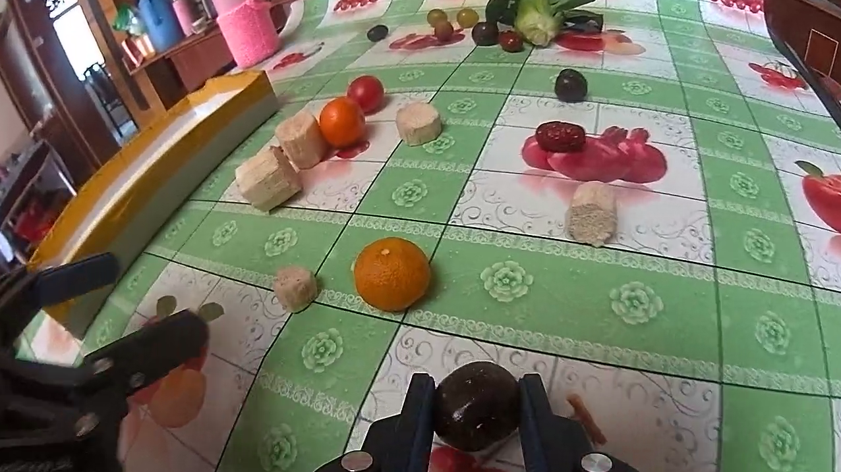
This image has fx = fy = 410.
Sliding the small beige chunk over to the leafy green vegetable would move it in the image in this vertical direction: up.
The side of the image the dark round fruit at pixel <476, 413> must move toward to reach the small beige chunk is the left.
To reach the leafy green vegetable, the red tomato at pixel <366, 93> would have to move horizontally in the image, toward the right.
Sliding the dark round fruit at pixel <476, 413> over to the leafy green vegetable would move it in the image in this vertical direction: up.
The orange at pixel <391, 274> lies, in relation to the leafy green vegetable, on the left side of it in the image.
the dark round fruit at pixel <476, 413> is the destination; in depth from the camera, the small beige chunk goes closer
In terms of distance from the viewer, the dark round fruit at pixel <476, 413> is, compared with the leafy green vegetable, closer.
